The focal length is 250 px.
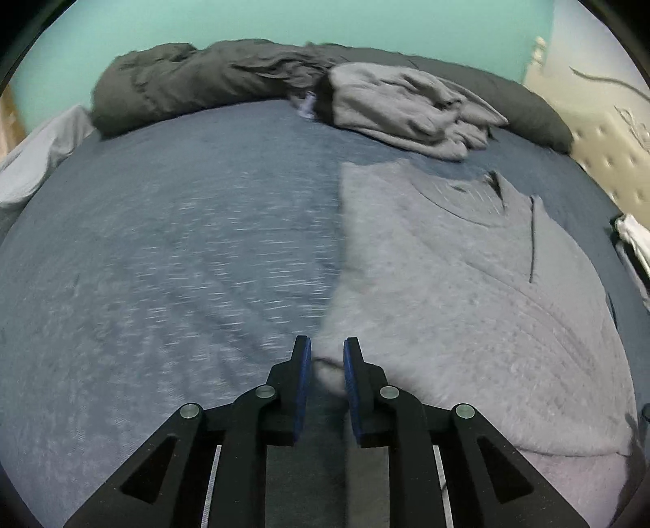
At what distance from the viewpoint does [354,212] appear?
22.4cm

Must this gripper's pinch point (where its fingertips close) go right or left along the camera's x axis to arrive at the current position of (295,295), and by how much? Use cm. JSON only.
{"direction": "left", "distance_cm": 2.3}

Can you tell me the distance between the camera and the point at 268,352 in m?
0.17

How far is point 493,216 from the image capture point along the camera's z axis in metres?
0.28

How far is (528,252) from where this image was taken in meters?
0.24

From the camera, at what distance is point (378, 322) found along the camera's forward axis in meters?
0.17

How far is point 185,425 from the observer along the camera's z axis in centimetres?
5.8

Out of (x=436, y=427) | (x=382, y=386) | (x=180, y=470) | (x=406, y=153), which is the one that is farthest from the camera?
(x=406, y=153)

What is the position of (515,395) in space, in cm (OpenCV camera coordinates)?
(14.8, 9.2, 13.8)

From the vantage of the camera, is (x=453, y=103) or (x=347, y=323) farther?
(x=453, y=103)

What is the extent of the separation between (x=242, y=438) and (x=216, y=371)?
11.1cm

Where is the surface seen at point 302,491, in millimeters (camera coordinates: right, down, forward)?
(-14, 132, 112)

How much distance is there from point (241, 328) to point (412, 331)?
0.401ft

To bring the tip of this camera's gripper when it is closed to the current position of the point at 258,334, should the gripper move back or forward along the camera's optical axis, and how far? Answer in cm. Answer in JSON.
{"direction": "forward", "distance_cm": 4.1}

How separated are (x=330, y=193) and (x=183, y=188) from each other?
7.59 inches

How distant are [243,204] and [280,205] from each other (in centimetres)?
4.3

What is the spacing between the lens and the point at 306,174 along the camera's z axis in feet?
0.98

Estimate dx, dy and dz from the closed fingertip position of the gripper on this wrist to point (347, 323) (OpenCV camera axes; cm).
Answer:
(1.4, -0.5, 3.2)

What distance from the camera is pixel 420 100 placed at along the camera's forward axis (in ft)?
1.40

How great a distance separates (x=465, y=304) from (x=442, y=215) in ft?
0.40

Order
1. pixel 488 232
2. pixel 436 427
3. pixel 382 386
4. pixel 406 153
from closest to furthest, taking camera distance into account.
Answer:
pixel 436 427 → pixel 382 386 → pixel 488 232 → pixel 406 153

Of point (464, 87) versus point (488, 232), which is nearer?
point (488, 232)

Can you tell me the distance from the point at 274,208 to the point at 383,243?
0.401 feet

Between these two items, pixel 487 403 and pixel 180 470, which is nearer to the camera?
pixel 180 470

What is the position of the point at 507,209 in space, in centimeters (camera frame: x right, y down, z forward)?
(27.3, -10.3, 29.6)

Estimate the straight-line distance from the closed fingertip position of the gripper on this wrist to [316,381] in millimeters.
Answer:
42

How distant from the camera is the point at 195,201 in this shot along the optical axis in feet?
0.85
